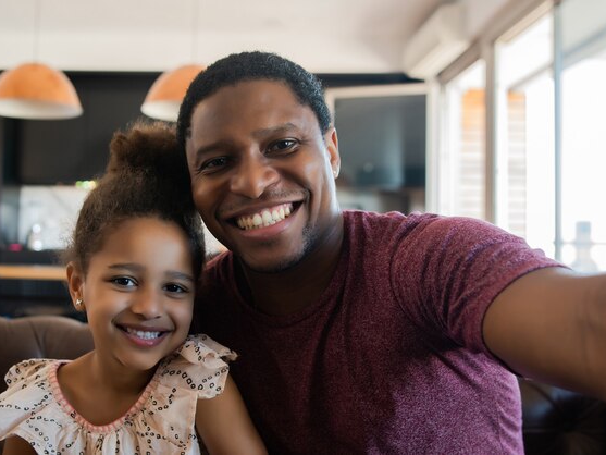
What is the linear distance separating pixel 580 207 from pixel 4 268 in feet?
11.6

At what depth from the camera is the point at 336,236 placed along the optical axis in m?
1.15

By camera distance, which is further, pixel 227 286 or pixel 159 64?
pixel 159 64

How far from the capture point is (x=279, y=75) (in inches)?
43.7

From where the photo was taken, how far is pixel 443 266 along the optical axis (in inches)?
31.5

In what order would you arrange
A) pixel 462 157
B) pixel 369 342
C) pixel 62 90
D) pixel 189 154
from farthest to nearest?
pixel 462 157
pixel 62 90
pixel 189 154
pixel 369 342

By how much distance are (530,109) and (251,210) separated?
383 centimetres

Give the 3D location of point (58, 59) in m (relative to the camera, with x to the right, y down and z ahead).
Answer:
(-2.32, -1.59, 5.78)

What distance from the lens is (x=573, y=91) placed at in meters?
3.18

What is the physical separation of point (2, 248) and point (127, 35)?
241 centimetres

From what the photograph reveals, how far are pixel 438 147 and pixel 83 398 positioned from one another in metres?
4.69

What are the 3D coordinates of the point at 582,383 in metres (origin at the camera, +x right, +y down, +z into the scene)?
(0.28, 0.15, 0.59)

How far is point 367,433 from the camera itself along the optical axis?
3.23ft

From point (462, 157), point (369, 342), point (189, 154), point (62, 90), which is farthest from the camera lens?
point (462, 157)

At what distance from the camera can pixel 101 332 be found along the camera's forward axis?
3.73 ft

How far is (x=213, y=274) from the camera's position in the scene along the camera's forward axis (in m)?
1.31

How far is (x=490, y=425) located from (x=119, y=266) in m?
0.72

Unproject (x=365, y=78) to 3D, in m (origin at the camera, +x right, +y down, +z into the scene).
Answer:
(0.61, -1.46, 5.96)

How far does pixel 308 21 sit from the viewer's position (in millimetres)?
5195

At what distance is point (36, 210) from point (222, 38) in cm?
269

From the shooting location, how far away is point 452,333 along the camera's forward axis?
78 centimetres

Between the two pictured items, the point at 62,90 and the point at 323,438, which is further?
the point at 62,90

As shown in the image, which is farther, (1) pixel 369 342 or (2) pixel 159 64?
(2) pixel 159 64
